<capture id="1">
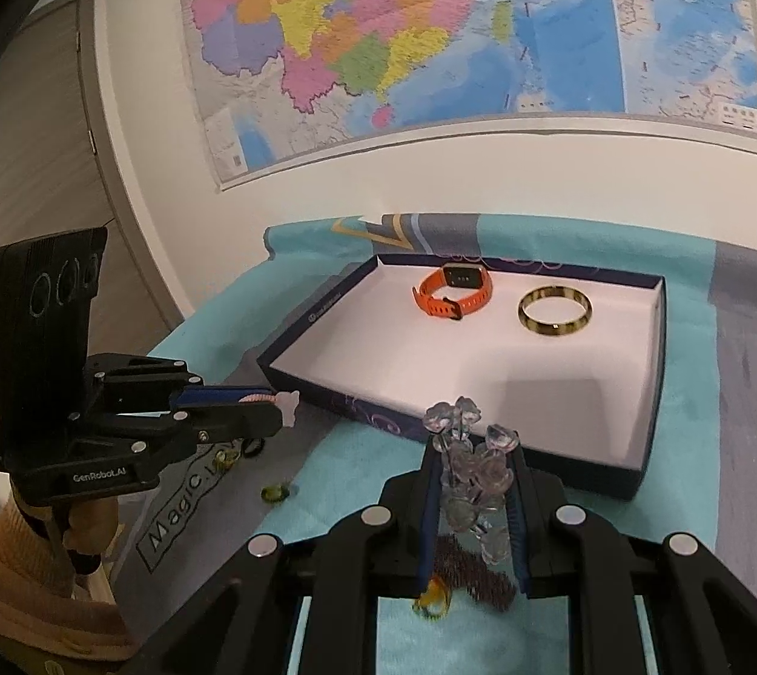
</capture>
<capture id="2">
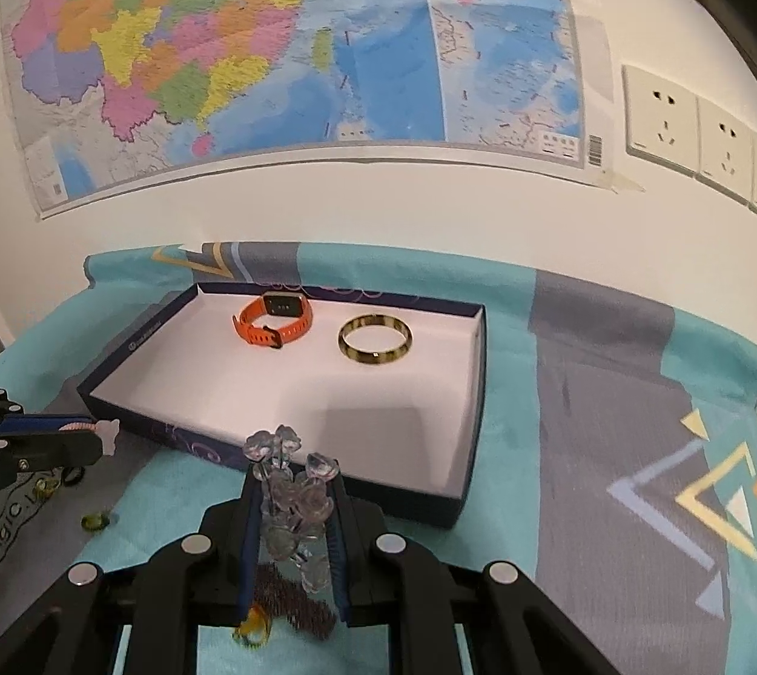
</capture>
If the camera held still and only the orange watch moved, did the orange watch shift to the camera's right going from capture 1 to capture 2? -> no
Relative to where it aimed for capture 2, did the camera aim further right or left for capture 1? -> left
